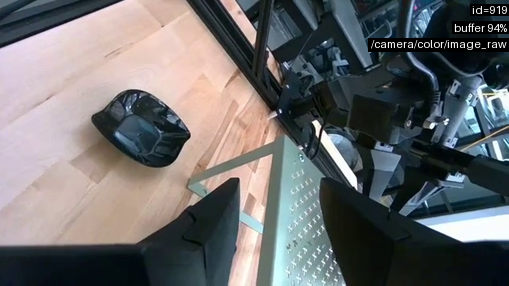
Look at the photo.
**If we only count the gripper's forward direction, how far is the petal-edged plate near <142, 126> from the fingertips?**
0.163 m.

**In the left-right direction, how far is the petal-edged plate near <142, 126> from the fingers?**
0.134 m left.

